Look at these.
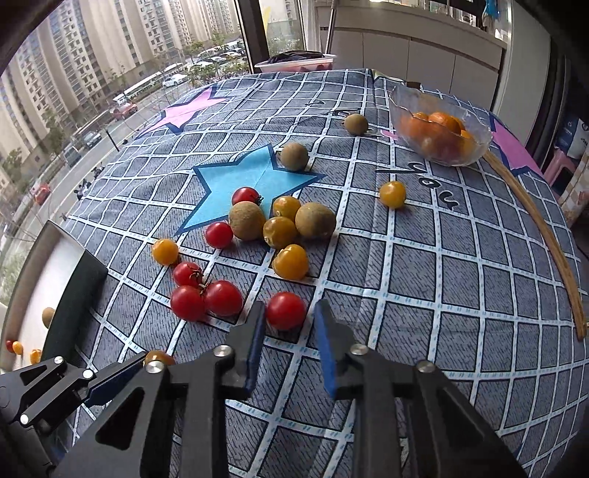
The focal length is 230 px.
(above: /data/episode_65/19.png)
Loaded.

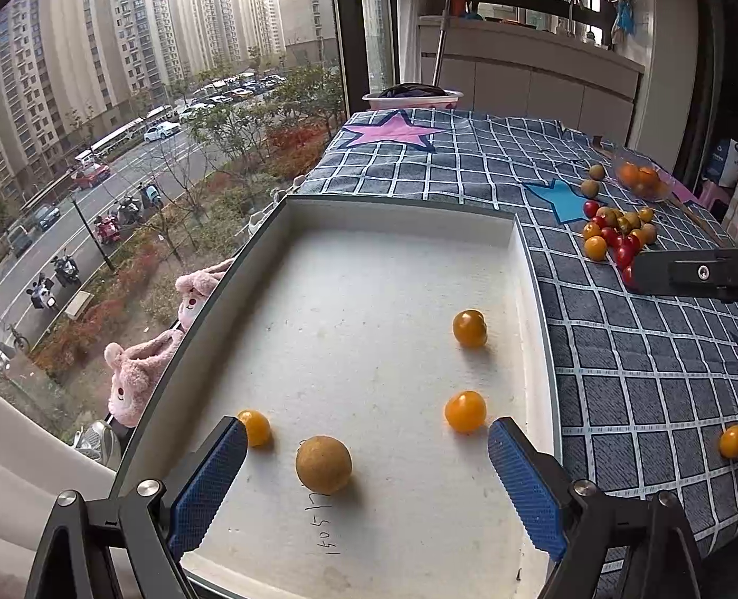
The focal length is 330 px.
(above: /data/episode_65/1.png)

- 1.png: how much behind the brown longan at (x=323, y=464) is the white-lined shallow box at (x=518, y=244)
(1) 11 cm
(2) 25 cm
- (1)
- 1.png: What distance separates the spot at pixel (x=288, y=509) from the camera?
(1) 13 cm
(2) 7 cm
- (1)
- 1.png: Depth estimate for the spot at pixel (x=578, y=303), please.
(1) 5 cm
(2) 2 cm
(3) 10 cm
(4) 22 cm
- (4)
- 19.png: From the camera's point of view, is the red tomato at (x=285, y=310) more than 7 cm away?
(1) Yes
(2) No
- (1)
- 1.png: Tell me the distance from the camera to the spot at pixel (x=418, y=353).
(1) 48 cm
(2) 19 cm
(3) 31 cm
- (2)
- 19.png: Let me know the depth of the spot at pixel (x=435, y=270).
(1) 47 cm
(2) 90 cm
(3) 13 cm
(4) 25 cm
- (3)
